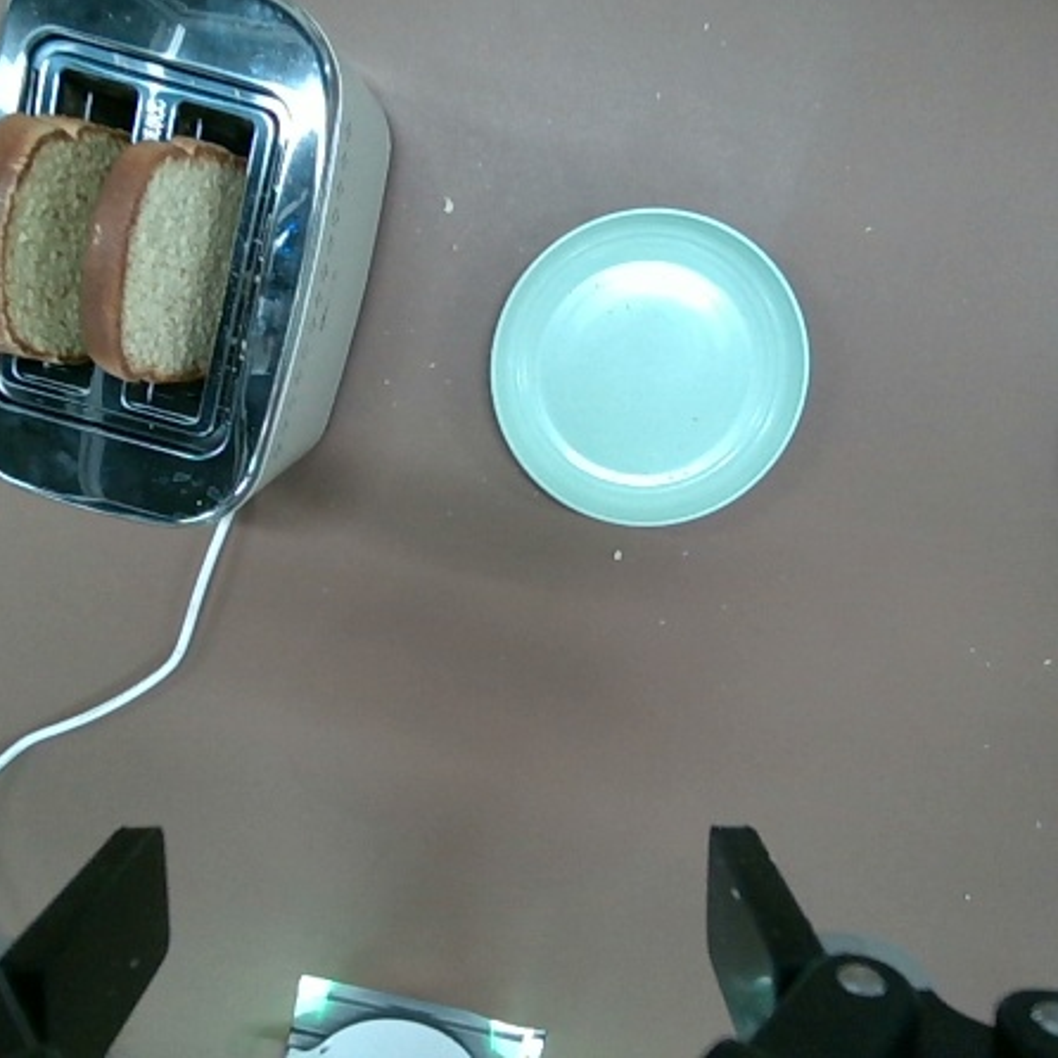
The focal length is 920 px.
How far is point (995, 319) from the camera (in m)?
0.583
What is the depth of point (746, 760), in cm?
65.7
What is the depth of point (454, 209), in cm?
57.6
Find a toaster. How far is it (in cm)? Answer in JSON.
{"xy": [145, 43], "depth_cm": 38.7}
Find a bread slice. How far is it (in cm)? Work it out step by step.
Pixel: (41, 169)
Endpoints: (12, 352), (60, 117)
Apparent span = √((60 - 12)² + (352 - 117)²) = 240 px
Real span ≈ 9.9 cm
Depth = focal length × real span / apparent span = 920 × 9.9 / 240 = 38.0 cm
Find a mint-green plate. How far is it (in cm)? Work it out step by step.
Pixel: (651, 335)
Endpoints: (649, 209), (649, 525)
Apparent span = 525 - 209 = 316 px
Real span ≈ 19.7 cm
Depth = focal length × real span / apparent span = 920 × 19.7 / 316 = 57.4 cm
